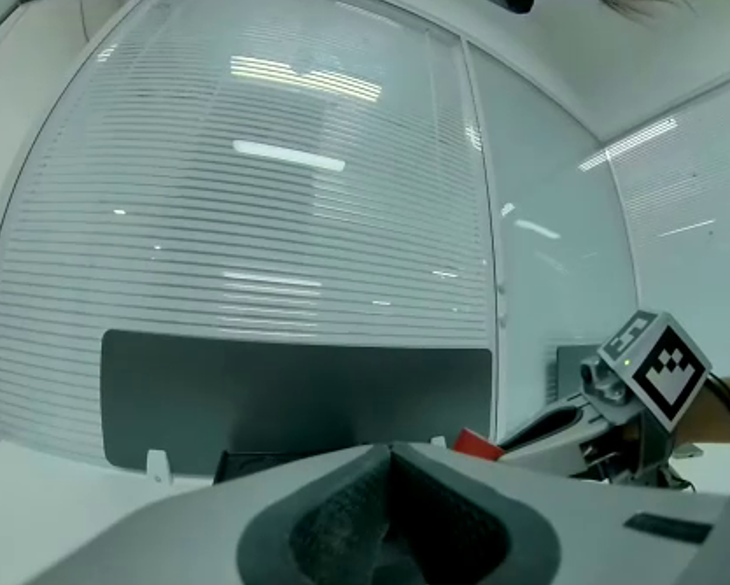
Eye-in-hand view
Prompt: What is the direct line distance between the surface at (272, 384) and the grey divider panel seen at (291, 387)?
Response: about 33 mm

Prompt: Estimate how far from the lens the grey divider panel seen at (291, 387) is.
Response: about 432 mm

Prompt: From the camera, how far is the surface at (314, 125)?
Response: about 589 mm

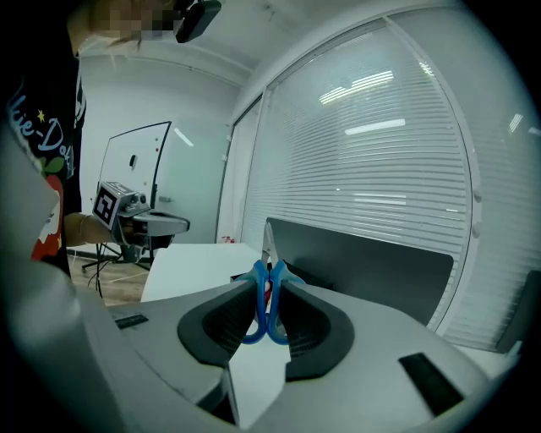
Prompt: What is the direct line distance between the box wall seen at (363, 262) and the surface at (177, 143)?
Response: about 2275 mm

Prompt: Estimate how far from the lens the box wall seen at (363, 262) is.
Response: about 327 mm

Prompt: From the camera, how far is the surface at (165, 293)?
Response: about 287 mm

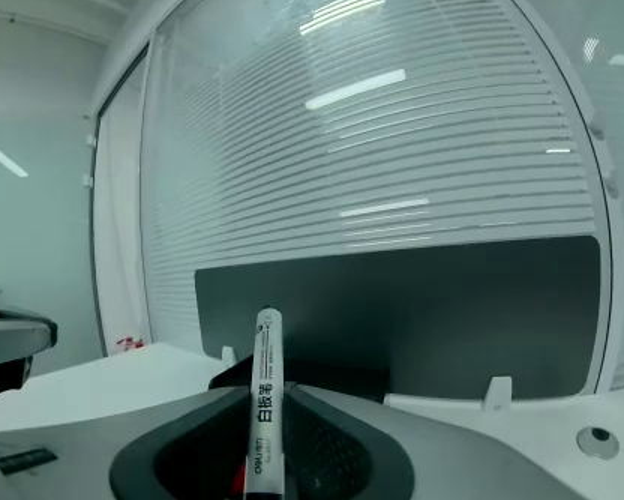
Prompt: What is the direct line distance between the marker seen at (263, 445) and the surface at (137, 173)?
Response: about 1036 mm

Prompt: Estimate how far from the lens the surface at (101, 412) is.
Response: about 239 mm

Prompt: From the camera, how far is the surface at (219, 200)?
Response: about 556 mm

